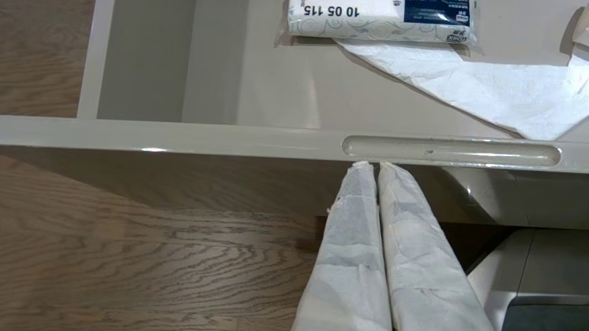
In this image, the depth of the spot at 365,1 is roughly 47.1 cm.
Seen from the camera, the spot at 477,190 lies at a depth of 28.7 cm.
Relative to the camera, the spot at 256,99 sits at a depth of 49.6 cm.
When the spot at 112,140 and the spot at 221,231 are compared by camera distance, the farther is the spot at 221,231.
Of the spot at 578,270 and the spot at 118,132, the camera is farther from the spot at 578,270.
